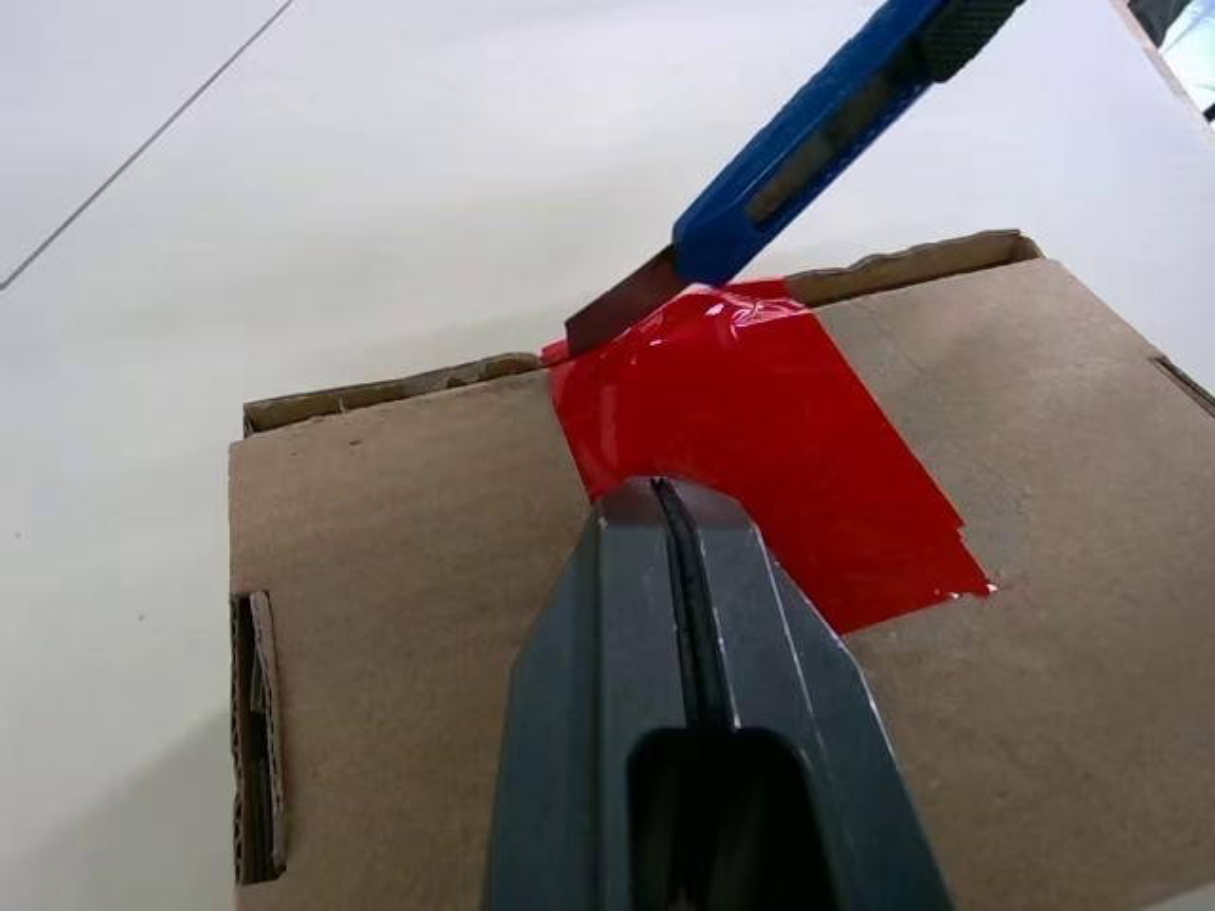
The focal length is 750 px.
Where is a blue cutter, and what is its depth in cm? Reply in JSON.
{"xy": [917, 42], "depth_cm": 9.8}
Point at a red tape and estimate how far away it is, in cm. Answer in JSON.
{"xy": [728, 393], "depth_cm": 11.4}
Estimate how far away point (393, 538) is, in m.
0.104
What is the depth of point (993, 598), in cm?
10.0
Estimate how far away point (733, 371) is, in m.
0.116
